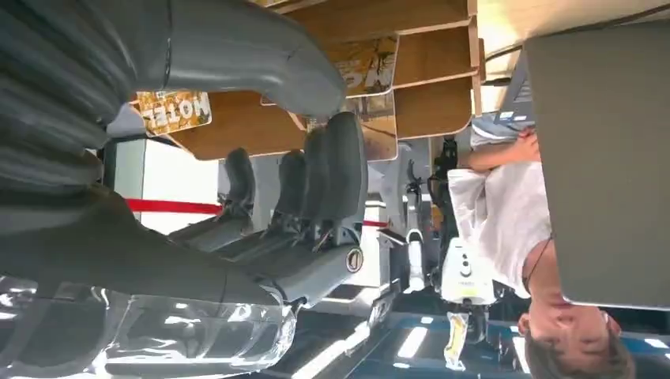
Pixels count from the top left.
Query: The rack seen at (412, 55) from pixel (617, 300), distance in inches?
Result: I'd say 8.1 inches.
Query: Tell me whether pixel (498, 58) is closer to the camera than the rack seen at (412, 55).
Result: No
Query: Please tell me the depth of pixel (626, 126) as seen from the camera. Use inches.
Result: I'd say 10.6 inches.
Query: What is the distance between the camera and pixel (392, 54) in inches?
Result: 5.5 inches from the camera.
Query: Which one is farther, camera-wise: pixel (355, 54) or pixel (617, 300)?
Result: Pixel (617, 300) is further.
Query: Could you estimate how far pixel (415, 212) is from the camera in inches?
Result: Its depth is about 82.0 inches.
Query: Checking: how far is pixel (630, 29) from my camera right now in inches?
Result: Approximately 12.3 inches.
